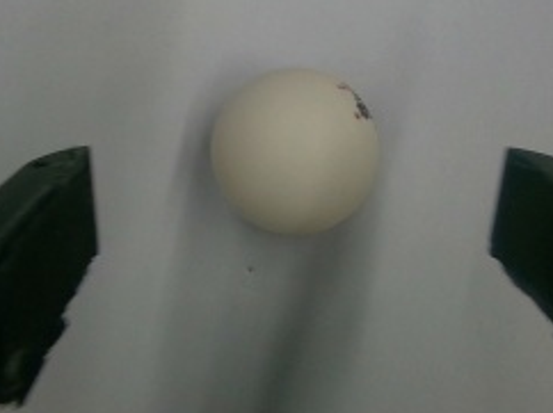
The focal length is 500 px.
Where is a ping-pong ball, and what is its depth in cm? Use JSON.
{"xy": [293, 135], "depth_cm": 11.1}
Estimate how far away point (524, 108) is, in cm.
15.0
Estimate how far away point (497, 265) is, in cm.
14.6
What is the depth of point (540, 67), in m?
0.151
